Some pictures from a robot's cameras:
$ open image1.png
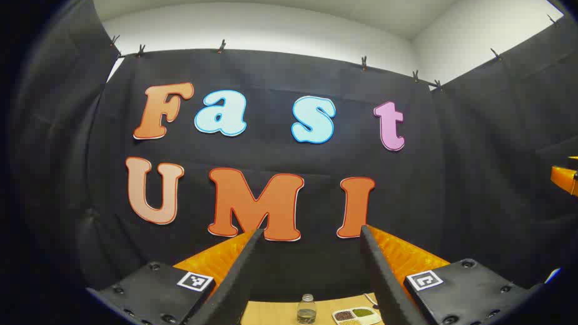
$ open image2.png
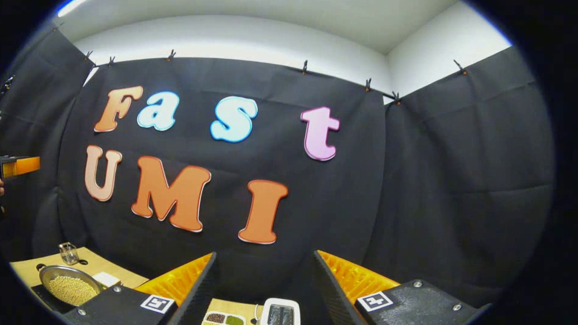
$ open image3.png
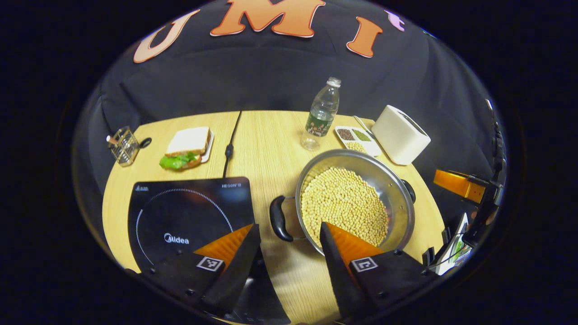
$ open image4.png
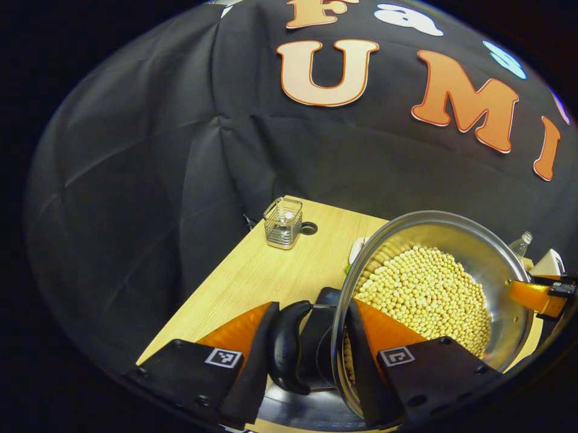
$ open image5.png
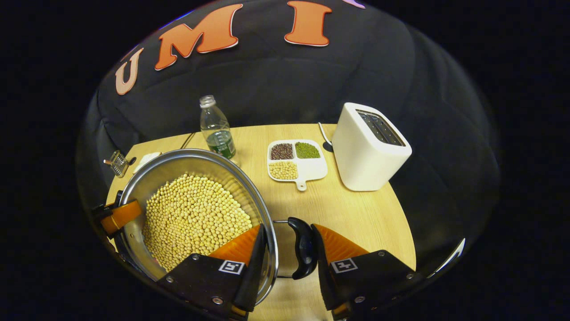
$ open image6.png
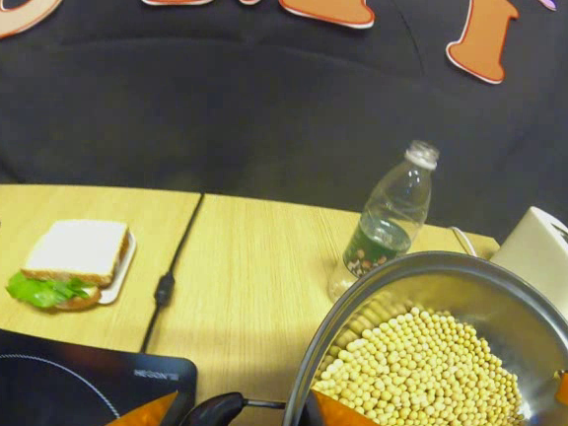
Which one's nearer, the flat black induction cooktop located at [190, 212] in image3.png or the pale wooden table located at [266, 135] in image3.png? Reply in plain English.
It's the flat black induction cooktop.

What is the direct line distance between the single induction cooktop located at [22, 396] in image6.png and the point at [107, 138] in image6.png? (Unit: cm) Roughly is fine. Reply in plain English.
About 54 centimetres apart.

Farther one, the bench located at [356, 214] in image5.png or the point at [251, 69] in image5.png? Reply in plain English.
The more distant is the point at [251, 69] in image5.png.

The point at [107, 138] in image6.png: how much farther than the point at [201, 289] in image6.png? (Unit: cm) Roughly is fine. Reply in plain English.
The point at [107, 138] in image6.png is 22 centimetres farther back.

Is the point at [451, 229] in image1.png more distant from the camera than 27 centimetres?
Yes

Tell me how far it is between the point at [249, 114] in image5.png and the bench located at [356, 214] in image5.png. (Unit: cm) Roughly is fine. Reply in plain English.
My estimate is 54 centimetres.

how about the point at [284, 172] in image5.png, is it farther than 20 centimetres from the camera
Yes

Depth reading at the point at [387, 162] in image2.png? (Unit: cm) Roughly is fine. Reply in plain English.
That's 89 centimetres.

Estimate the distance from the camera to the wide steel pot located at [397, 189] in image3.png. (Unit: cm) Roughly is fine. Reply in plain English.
Approximately 23 centimetres.

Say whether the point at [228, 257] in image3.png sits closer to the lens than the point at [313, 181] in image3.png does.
Yes

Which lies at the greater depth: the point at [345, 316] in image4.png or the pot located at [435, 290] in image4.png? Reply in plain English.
It would be the pot located at [435, 290] in image4.png.

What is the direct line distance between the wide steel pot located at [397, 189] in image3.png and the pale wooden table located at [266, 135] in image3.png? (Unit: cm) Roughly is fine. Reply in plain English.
approx 35 centimetres

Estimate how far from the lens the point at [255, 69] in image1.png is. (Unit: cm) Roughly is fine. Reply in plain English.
Somewhere near 67 centimetres.

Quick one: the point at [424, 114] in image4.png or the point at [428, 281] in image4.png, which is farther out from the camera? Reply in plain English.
It's the point at [424, 114] in image4.png.

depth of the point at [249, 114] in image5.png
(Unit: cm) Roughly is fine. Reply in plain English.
The point at [249, 114] in image5.png sits about 53 centimetres away.

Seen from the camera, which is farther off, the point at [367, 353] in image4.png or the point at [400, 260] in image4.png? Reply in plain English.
The point at [400, 260] in image4.png sits farther back.

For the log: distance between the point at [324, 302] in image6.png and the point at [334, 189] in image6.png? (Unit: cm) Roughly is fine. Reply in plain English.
About 32 centimetres.

